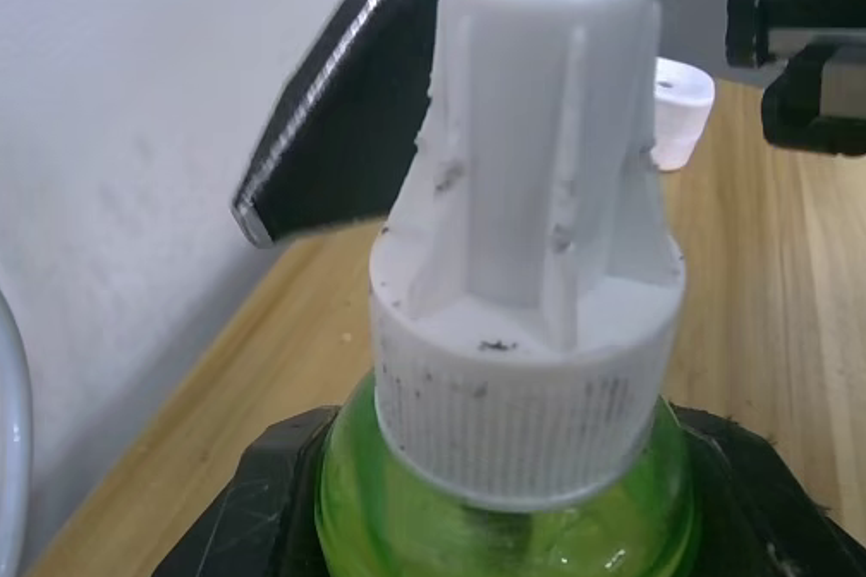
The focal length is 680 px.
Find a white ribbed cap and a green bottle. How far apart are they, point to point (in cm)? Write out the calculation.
White ribbed cap: pixel (530, 270), depth ≈ 5.6 cm
Green bottle: pixel (507, 514), depth ≈ 6.2 cm
Difference across the image ≈ 2.1 cm
Depth difference = 6.2 - 5.6 = 0.6 cm
Distance = √(difference across the image² + depth difference²) = √(2.1² + 0.6²) = 2.2 cm
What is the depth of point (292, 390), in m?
0.26
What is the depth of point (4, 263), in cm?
22.2
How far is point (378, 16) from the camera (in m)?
0.08
